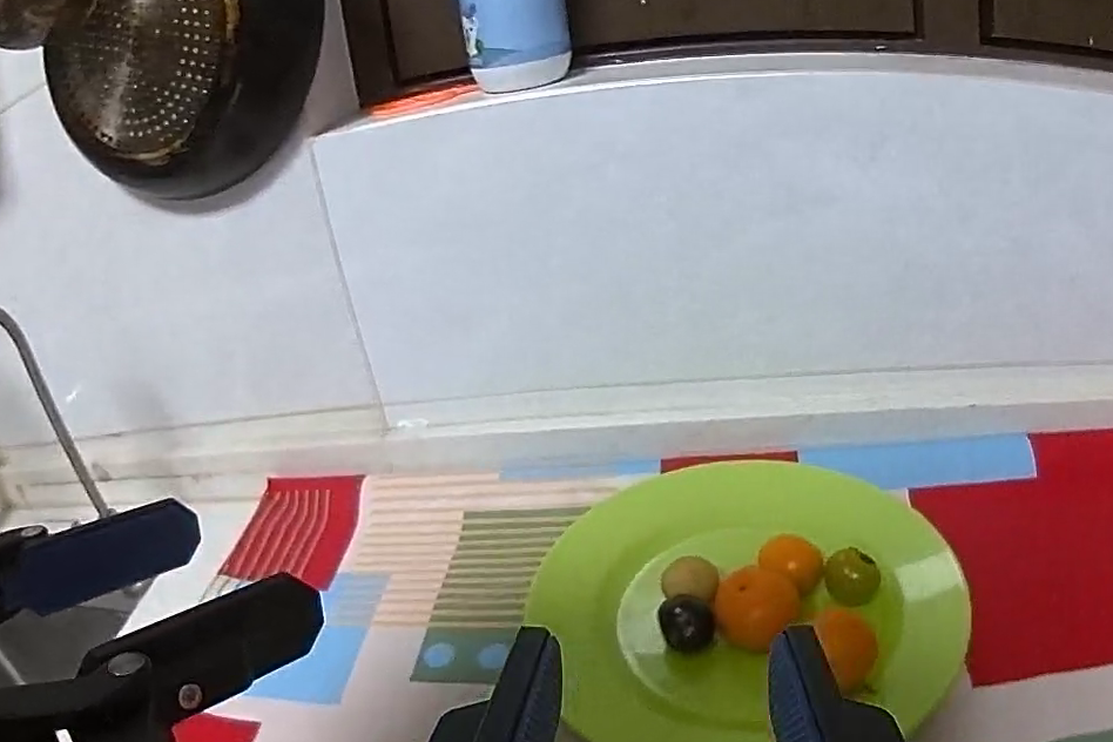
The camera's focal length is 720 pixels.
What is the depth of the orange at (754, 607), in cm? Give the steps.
Actual span ≈ 3.8 cm
Edge pixels: (739, 647), (769, 571)
Apparent span = √((769 − 739)² + (647 − 571)²) = 82 px
Distance from the camera = focal length × actual span / apparent span = 720 × 3.8 / 82 = 33.4 cm
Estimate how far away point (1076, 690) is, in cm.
29.3
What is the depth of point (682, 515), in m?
0.416
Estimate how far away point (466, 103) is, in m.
0.356
